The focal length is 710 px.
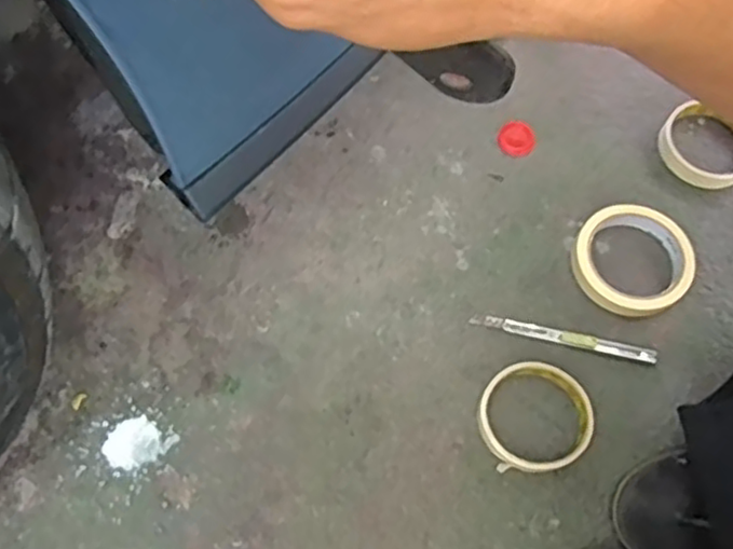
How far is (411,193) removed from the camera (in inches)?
25.78

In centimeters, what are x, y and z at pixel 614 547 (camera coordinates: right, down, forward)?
(18.5, 20.4, 53.4)

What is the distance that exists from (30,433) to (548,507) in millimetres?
410

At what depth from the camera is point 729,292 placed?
24.51 inches

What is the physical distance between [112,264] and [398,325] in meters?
0.255

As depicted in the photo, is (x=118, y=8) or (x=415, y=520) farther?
(x=415, y=520)

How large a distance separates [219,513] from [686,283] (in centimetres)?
42.8

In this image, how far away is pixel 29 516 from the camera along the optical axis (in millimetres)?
530

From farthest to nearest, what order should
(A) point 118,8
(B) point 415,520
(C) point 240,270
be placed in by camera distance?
(C) point 240,270
(B) point 415,520
(A) point 118,8

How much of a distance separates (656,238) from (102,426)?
0.495 meters

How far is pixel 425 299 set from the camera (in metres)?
0.611

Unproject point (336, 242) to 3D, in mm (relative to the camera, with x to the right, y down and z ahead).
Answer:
(-27, -29, 627)

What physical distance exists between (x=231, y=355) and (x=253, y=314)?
40 millimetres

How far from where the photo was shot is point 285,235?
2.070 feet

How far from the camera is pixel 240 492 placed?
54.3 centimetres

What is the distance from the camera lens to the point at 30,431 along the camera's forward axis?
0.554 metres

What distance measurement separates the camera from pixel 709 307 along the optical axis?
615 millimetres

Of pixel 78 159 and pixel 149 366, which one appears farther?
pixel 78 159

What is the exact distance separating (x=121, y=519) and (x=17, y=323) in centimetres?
24.6

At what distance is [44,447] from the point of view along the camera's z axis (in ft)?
1.802

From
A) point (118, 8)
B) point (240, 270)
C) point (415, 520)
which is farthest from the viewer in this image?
point (240, 270)

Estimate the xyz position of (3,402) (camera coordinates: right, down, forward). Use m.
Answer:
(-0.201, 0.071, 0.385)
